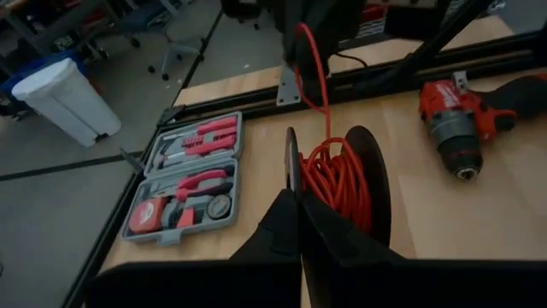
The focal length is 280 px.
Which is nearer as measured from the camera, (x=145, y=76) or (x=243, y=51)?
(x=243, y=51)

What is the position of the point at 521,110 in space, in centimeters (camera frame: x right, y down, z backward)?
(32.0, -5.9, -35.6)

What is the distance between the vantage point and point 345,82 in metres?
0.53

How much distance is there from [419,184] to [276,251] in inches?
14.16

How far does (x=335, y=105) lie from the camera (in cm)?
52.2

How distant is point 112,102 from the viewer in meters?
2.83

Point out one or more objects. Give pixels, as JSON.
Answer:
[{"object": "cords", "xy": [335, 174]}]

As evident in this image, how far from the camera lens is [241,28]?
3.02 meters

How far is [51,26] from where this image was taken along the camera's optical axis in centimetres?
275.1

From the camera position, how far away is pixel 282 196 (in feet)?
0.32

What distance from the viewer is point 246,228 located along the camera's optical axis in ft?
1.34

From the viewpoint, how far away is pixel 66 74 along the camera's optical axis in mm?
1982

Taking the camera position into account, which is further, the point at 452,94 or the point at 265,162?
the point at 265,162

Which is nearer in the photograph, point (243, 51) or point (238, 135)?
point (238, 135)

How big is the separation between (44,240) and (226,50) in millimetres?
2132

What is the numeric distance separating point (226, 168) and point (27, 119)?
399.7 centimetres

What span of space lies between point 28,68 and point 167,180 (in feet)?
9.40

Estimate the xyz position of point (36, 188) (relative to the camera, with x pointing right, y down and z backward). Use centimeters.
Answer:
(-193.4, 26.0, -221.6)
